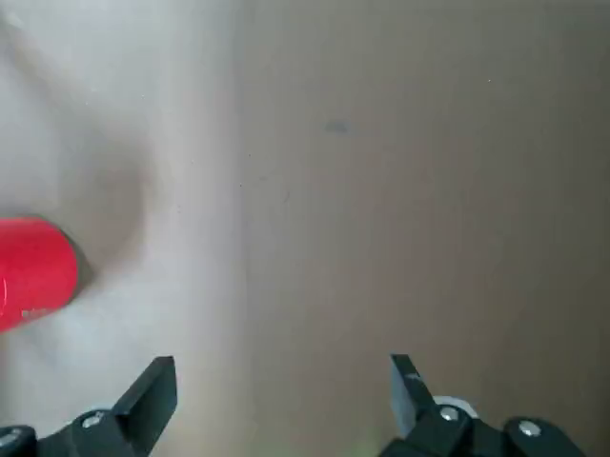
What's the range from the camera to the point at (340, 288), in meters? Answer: 0.67 m from the camera.
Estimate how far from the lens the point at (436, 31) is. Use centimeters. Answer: Estimated at 63 cm.
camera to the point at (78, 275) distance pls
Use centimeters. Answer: The depth is 67 cm.
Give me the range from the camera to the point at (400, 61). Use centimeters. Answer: The camera is 63 cm from the point at (400, 61).
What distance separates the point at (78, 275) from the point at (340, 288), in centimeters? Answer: Roughly 48 cm in a straight line.
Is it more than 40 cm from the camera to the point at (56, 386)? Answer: yep
